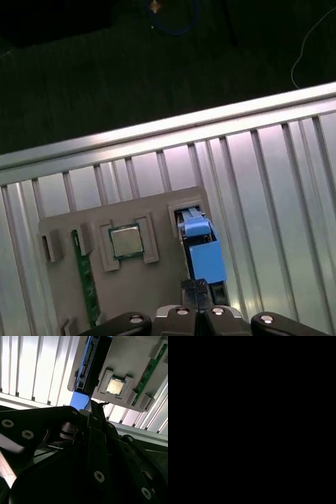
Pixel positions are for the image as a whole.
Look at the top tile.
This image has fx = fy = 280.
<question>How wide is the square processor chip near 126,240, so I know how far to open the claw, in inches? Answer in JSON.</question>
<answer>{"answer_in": 1.4}</answer>
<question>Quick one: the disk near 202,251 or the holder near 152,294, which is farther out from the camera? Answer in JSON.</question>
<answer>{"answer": "holder"}</answer>
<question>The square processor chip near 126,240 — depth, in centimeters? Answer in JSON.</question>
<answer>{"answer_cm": 31.9}</answer>
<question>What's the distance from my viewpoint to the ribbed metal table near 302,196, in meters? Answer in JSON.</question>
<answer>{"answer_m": 0.341}</answer>
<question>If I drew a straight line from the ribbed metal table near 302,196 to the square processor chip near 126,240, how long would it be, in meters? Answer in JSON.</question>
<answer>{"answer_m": 0.220}</answer>
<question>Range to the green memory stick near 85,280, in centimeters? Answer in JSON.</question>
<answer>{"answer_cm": 31.3}</answer>
